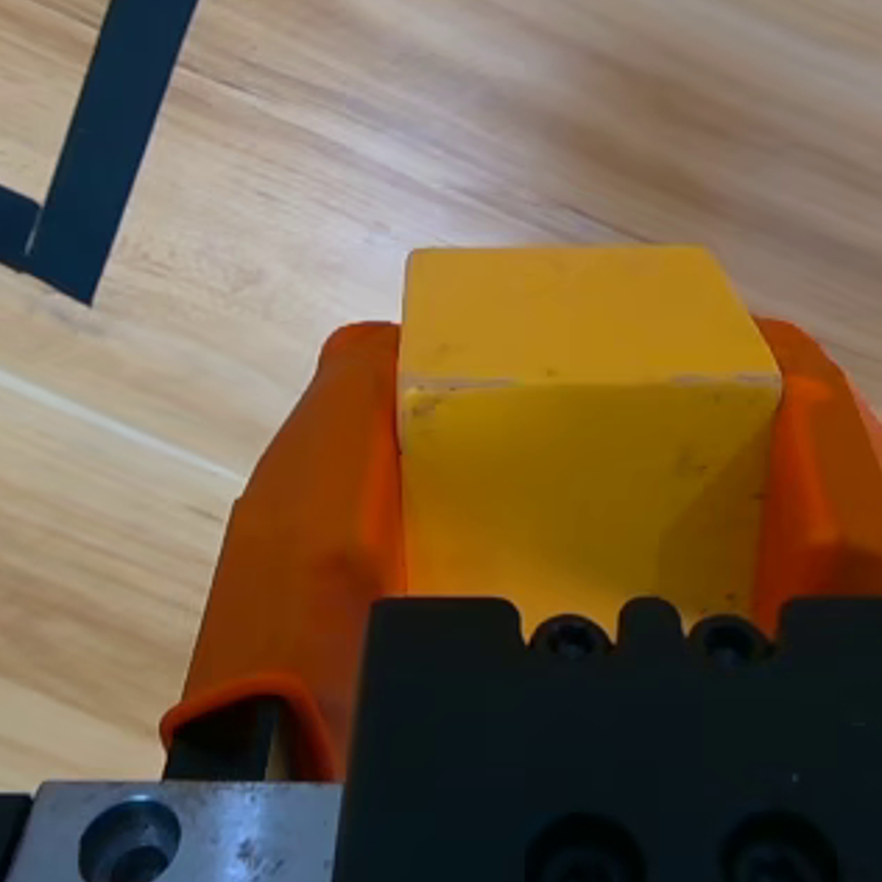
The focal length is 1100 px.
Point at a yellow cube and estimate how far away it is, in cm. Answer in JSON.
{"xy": [590, 389], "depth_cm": 12.1}
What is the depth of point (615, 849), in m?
0.067
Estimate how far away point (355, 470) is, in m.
0.113
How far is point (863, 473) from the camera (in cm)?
11.2
